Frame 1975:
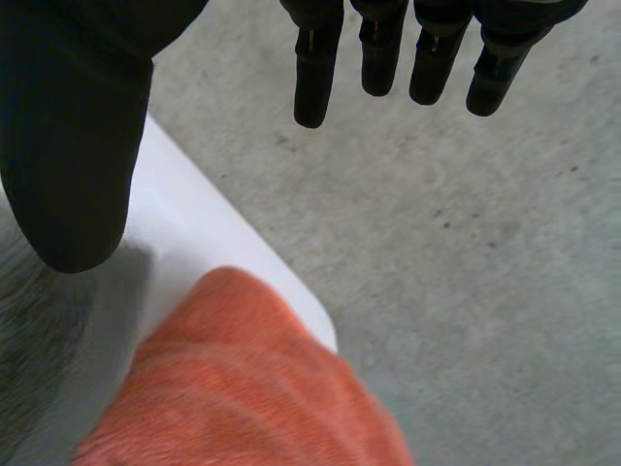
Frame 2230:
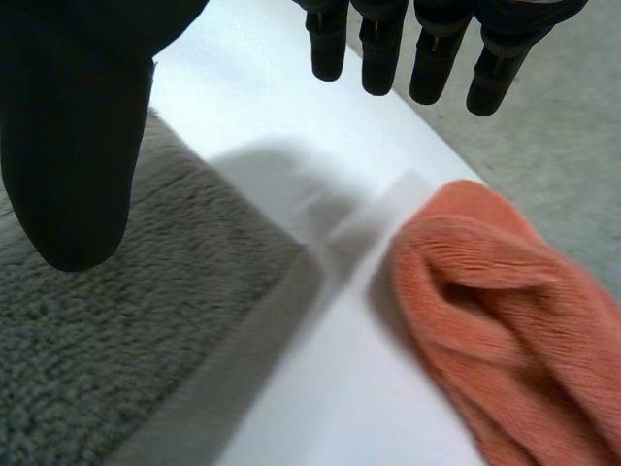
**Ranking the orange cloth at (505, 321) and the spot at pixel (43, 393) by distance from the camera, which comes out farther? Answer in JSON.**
{"estimate": "orange cloth at (505, 321)"}

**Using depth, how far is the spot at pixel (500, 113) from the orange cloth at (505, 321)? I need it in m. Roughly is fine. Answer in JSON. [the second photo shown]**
{"estimate_m": 0.41}

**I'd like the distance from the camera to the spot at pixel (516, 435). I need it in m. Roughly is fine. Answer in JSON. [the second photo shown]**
{"estimate_m": 0.16}

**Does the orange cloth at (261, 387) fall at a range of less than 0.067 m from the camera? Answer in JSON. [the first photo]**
{"estimate": false}

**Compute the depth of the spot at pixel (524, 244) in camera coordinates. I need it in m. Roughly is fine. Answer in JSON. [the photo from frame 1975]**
{"estimate_m": 0.54}

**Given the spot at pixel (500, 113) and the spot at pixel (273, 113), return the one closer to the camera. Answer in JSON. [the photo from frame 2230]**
{"estimate": "spot at pixel (273, 113)"}

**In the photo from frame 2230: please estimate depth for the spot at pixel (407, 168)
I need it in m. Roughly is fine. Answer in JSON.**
{"estimate_m": 0.35}

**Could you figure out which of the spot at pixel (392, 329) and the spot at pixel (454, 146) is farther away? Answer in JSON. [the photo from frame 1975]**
{"estimate": "spot at pixel (392, 329)"}

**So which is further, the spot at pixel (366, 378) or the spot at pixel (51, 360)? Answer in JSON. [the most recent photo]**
{"estimate": "spot at pixel (366, 378)"}

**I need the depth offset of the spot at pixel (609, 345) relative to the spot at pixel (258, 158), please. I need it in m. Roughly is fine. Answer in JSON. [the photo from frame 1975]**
{"estimate_m": 0.09}

